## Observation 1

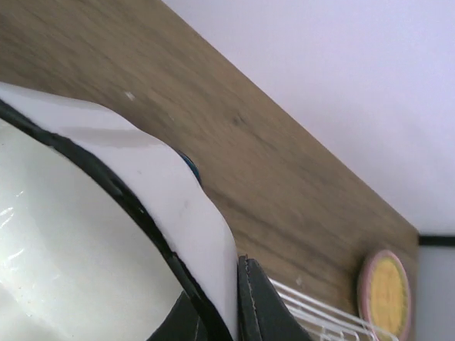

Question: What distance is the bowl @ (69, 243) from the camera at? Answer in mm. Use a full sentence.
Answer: Looking through the camera, the bowl @ (69, 243) is about 129 millimetres away.

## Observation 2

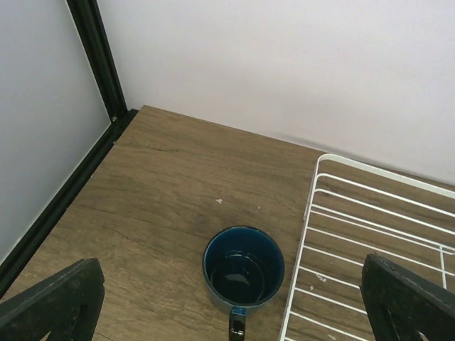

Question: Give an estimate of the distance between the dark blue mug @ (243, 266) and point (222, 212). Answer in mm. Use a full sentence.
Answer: distance from the dark blue mug @ (243, 266) to point (222, 212) is roughly 91 millimetres

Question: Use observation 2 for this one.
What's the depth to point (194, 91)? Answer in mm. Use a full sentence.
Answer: The distance between the lens and point (194, 91) is 501 millimetres.

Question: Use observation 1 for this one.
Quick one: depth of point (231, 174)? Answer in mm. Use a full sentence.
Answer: The depth of point (231, 174) is 478 millimetres.

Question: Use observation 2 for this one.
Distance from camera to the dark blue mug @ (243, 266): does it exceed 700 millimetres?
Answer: no

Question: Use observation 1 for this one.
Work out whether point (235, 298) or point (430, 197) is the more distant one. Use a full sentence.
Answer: Between point (235, 298) and point (430, 197), the object deeper in the scene is point (430, 197).

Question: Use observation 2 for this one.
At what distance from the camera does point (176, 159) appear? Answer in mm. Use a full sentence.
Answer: The range from the camera to point (176, 159) is 484 millimetres.

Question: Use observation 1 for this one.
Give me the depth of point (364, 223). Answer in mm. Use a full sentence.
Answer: The distance from the camera to point (364, 223) is 709 millimetres.

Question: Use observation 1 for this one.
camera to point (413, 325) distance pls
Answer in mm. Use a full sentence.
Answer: Looking through the camera, point (413, 325) is about 795 millimetres away.

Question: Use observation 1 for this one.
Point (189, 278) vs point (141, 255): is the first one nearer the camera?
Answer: yes

